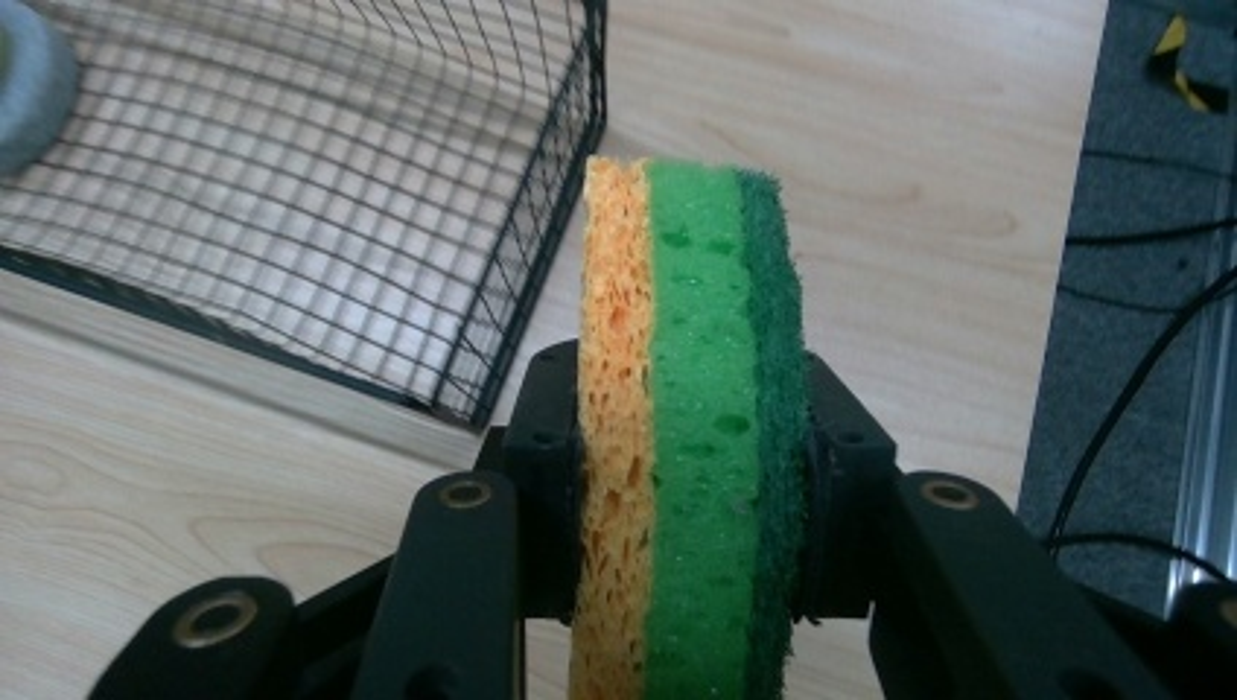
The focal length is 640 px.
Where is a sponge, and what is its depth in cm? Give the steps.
Position in the image: (692, 403)
Endpoints: (580, 427), (802, 433)
Size in the image = sqrt((802 - 580)**2 + (433 - 427)**2) = 222 px
Real size ~ 2.8 cm
Depth = focal length * real size / size in the image = 640 * 2.8 / 222 = 8.1 cm
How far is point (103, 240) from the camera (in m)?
0.262
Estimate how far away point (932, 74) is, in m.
0.282
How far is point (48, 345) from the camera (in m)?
0.253
